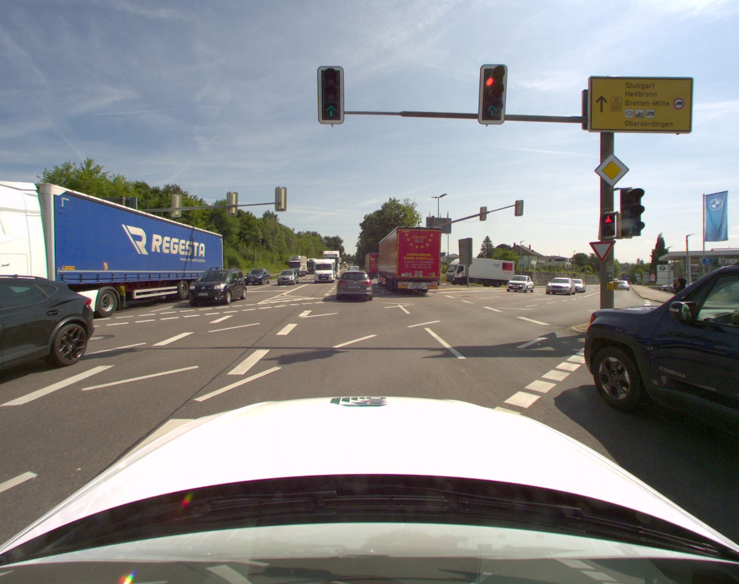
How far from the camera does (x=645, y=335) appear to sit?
3457 mm

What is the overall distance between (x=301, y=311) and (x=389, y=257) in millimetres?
12786

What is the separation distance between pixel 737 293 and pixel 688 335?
497 mm

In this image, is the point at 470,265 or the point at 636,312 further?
the point at 470,265

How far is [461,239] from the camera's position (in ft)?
124

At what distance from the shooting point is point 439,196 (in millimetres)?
33025

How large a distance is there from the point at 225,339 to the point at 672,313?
24.1ft

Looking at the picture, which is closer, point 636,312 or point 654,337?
point 654,337

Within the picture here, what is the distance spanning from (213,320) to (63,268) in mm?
4664

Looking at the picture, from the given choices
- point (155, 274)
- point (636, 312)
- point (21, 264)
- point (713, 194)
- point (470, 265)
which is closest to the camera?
point (636, 312)

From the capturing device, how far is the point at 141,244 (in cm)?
1356

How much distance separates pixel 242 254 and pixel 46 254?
65567mm

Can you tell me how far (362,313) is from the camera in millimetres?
11803

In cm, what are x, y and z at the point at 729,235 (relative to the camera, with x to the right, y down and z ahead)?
(2619, -417, 2594)

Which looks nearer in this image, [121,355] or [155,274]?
[121,355]

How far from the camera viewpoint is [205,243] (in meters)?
19.9

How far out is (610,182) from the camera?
27.6 feet

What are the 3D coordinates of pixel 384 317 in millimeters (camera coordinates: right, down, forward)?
(439, 771, 10939)

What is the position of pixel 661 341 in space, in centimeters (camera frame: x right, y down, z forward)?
(269, 44, 332)

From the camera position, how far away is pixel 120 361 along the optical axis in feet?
18.6

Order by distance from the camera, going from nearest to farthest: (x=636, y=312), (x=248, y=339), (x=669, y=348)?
(x=669, y=348), (x=636, y=312), (x=248, y=339)

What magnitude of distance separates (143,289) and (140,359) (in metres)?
10.6

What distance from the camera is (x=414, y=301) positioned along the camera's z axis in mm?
16703
